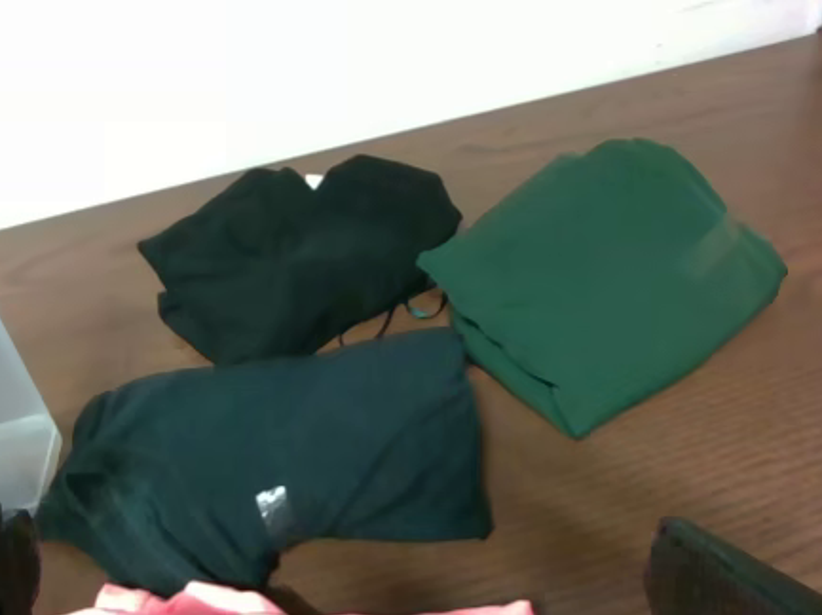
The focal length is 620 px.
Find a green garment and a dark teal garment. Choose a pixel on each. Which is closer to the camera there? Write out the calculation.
Green garment: pixel (604, 276), depth: about 30.5 cm
Dark teal garment: pixel (281, 465), depth: about 26.2 cm
Depths: 26.2 < 30.5
Closer: dark teal garment
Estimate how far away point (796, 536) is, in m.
0.232
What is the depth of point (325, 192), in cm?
42.6
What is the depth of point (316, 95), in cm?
57.0
